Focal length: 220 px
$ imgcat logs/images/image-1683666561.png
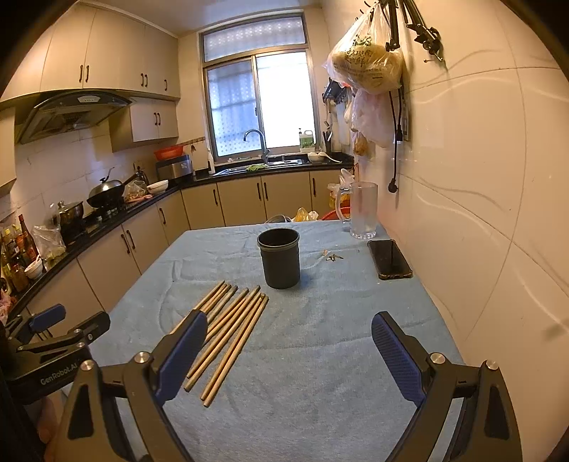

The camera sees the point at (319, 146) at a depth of 1.98 meters.
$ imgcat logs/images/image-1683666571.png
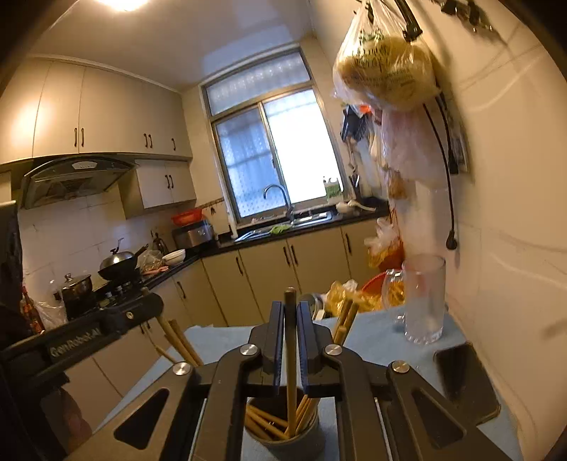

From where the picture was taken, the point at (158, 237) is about 1.82 meters away.
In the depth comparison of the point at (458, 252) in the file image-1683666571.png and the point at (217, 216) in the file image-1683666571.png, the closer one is the point at (458, 252) in the file image-1683666571.png.
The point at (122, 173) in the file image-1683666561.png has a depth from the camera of 1.49 meters.
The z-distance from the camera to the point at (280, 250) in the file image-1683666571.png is 1.49 meters.
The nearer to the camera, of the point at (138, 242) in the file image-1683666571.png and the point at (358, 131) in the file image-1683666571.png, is the point at (358, 131) in the file image-1683666571.png.
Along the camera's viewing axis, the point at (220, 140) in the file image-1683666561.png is 2.09 meters out.
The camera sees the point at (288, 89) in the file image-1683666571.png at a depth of 1.71 meters.
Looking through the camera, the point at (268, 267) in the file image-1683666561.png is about 0.43 meters away.
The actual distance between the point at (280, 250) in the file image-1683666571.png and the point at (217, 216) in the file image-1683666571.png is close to 0.98 meters.
